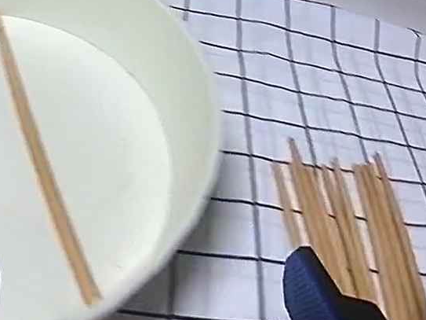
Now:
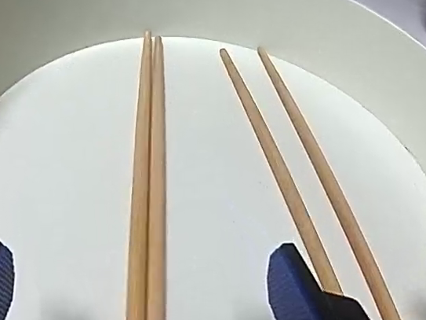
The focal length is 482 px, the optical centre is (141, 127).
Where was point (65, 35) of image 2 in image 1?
out of view
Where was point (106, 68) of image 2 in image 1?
out of view
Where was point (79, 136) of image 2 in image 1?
out of view
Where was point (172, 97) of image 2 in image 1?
out of view
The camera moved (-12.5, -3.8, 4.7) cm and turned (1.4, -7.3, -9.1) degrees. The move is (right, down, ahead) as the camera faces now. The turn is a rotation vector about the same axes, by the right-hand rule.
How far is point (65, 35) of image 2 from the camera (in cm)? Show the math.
Match in image 1: out of view, so can't triangulate
Depth by eye ≈ 26.4 cm
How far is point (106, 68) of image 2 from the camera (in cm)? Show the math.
Match in image 1: out of view, so can't triangulate
Depth by eye ≈ 26.9 cm
